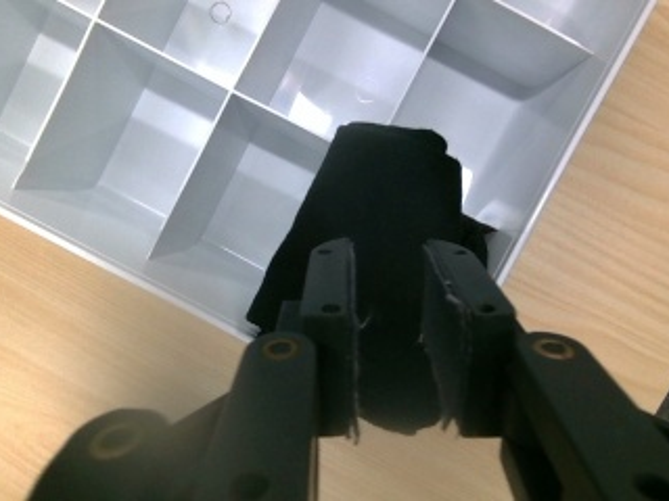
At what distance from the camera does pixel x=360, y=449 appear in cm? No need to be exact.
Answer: ~24 centimeters
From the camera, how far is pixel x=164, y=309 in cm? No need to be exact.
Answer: ~24 centimeters
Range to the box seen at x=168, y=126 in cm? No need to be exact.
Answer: ~24 centimeters
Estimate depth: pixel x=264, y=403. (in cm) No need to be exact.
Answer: ~6 centimeters
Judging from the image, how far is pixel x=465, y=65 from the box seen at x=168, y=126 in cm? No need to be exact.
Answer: ~15 centimeters
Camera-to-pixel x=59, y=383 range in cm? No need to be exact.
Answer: ~25 centimeters
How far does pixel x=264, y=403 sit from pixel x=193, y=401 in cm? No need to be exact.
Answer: ~21 centimeters
